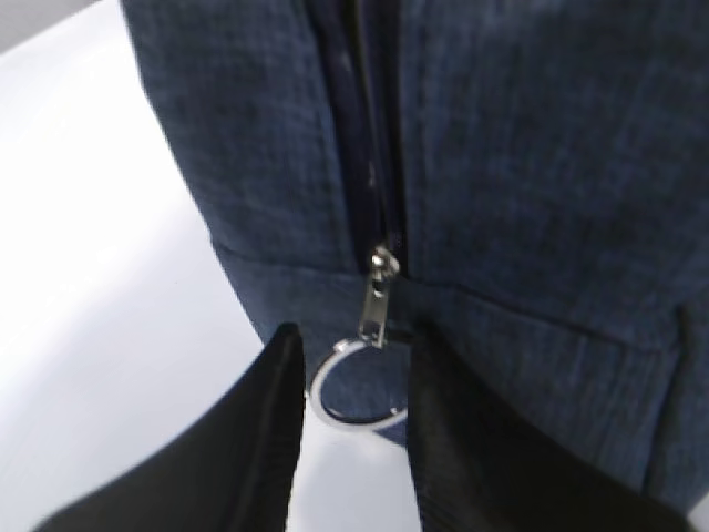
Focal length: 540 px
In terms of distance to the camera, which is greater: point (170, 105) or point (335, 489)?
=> point (335, 489)
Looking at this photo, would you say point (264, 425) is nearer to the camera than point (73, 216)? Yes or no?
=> yes
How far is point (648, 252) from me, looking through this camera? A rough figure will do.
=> 81 mm
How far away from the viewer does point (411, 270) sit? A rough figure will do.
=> 104 mm
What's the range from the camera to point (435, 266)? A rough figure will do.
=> 100 mm
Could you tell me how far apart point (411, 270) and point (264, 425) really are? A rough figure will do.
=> 40 mm
